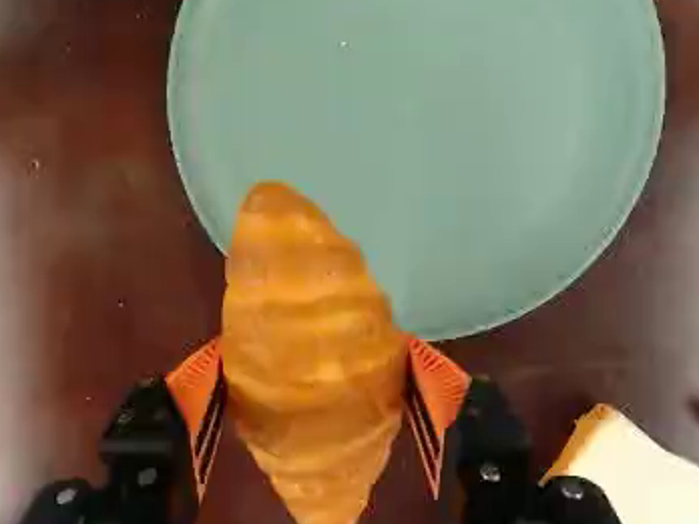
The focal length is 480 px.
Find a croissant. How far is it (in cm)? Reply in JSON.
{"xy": [310, 340], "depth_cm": 14.7}
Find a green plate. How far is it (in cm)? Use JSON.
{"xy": [418, 37], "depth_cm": 24.9}
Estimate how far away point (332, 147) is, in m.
0.257
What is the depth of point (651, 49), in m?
0.237
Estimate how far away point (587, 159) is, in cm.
25.0
